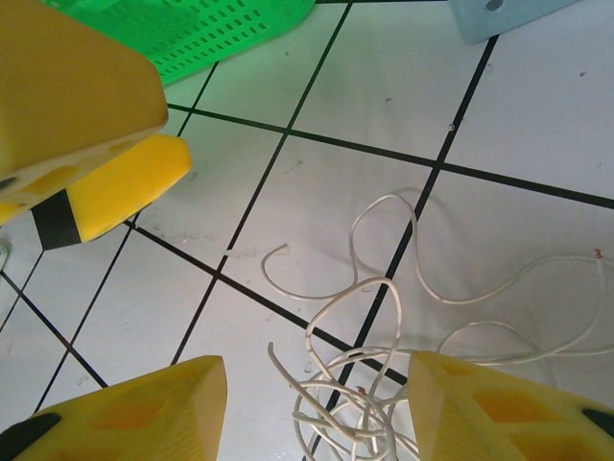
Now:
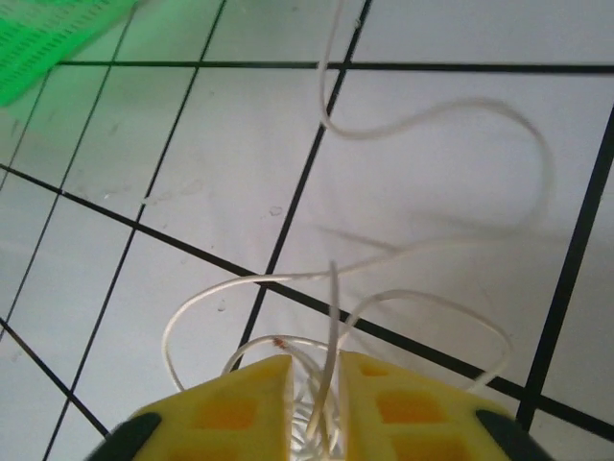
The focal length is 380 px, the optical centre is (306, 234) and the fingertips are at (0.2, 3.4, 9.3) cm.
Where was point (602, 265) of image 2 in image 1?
out of view
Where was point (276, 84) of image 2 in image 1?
[366, 167]
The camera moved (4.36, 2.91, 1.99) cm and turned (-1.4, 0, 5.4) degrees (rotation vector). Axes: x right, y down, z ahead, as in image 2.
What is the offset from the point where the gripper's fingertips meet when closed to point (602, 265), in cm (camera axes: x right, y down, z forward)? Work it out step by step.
In image 1: out of view, so can't triangulate
Depth by eye ≈ 10.4 cm
Right of the camera = (x − centre x) × depth / focal length = (602 − 306) × 10.4 / 380 = 8.1 cm
Down from the camera = (y − centre y) × depth / focal length = (265 − 234) × 10.4 / 380 = 0.8 cm
Offset = (right, down, depth) − fingertips = (8.1, 0.8, 10.4) − (0.2, 3.4, 9.3) = (7.9, -2.6, 1.1) cm
Between the fingers? no
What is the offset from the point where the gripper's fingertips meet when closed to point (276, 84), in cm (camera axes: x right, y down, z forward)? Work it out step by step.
In image 1: (366, 167)
Lens distortion: small
Corrected for the turn = (366, 167) rotated by (1.4, 0, -5.4) degrees = (359, 152)
Parallax in x = 359 − 276 = 83 px
Pixels from centre = 359 − 306 = 53 px
Depth = (focal length × move right − pixels from centre × move ahead) / parallax = (380 × 4.36 − 53 × 1.99) / 83 = (1656.8 − 105.47) / 83 = 1551.33 / 83 = 18.7 cm
Right of the camera = (x − centre x) × depth / focal length = (276 − 306) × 18.7 / 380 = -1.5 cm
Down from the camera = (y − centre y) × depth / focal length = (84 − 234) × 18.7 / 380 = -7.4 cm
Offset = (right, down, depth) − fingertips = (-1.5, -7.4, 18.7) − (0.2, 3.4, 9.3) = (-1.7, -10.8, 9.4) cm
Between the fingers? no
